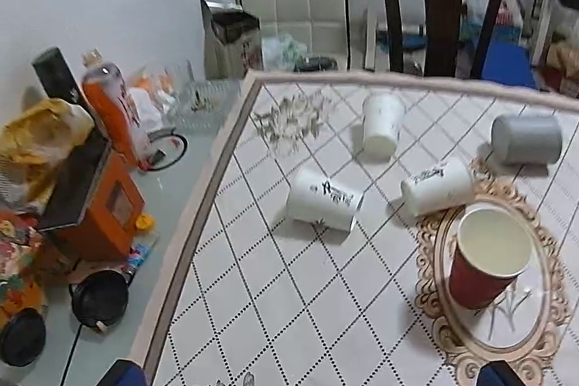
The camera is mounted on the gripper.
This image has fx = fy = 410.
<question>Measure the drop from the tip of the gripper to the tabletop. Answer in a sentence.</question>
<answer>I'd estimate 0.305 m.</answer>
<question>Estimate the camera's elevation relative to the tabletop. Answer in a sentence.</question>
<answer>The camera is at 0.432 m.</answer>
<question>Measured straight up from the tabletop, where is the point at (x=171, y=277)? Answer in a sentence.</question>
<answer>It's 0.000 m up.</answer>
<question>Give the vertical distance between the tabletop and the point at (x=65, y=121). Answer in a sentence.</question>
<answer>It's 0.159 m up.</answer>
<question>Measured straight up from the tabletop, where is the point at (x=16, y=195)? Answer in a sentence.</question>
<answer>Its height is 0.127 m.</answer>
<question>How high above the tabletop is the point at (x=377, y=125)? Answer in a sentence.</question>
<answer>It's 0.052 m up.</answer>
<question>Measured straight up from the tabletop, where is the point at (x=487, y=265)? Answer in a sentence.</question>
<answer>Its height is 0.102 m.</answer>
